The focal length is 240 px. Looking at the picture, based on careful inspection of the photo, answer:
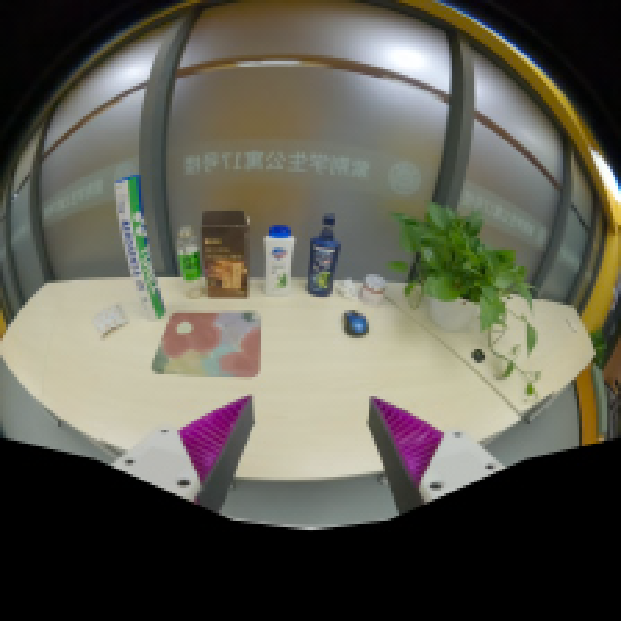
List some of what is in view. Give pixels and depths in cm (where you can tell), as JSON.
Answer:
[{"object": "mouse mat", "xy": [209, 342], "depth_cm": 53.5}, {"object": "tabletop", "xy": [306, 383], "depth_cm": 48.2}, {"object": "plant", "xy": [461, 270]}]

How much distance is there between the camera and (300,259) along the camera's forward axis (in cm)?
86.0

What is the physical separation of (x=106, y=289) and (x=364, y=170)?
0.99m

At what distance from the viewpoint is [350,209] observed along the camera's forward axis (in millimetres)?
751

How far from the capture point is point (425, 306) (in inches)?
29.61

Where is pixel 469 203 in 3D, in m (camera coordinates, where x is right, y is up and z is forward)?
(0.619, 0.413, 0.724)

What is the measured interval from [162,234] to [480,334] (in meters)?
1.13

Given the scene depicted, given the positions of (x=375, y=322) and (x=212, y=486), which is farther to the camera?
(x=375, y=322)

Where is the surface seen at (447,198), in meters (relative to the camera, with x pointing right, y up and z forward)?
(0.455, 0.371, 0.650)

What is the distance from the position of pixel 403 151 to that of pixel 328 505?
4.699ft

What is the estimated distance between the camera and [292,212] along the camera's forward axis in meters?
0.74

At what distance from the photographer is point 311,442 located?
383 mm

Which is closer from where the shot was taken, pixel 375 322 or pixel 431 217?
pixel 431 217

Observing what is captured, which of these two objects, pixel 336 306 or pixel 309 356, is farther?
pixel 336 306

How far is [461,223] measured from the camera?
1.753ft

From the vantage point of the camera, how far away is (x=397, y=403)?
0.46m

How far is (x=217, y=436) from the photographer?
105 millimetres

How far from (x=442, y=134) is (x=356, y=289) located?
648mm
